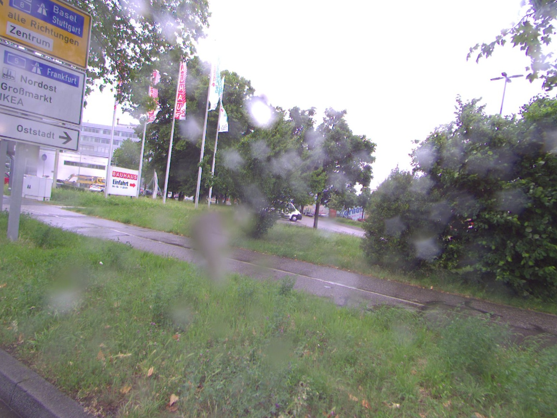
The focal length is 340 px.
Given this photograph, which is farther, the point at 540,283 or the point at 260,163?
the point at 260,163

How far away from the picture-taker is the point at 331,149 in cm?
1777

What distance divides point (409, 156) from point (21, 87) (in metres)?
9.50

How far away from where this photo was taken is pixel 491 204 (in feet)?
26.0

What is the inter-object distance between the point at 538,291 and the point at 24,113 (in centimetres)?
1157

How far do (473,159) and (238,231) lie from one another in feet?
33.4

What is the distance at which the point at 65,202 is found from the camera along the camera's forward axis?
833 inches

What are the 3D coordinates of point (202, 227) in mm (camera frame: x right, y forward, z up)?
(-3174, 14284, -755)

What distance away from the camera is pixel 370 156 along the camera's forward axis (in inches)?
768

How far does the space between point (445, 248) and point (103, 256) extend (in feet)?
27.3

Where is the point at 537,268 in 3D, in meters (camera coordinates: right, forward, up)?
(5.81, 7.62, -1.28)

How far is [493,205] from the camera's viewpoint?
801 cm

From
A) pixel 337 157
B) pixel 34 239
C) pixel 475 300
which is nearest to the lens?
pixel 34 239

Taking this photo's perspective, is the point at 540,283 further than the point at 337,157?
No

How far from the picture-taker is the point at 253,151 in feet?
43.8

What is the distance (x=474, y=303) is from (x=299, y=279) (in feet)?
12.5

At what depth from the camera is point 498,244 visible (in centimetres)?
803

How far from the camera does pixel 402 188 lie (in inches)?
388

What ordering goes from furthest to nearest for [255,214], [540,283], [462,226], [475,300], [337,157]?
[337,157], [255,214], [462,226], [540,283], [475,300]

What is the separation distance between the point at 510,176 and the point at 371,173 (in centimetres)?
1223

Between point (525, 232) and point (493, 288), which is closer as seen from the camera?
point (525, 232)

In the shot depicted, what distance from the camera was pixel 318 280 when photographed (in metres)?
7.66

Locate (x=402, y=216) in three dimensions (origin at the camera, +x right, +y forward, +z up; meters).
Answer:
(3.39, 9.32, -0.20)
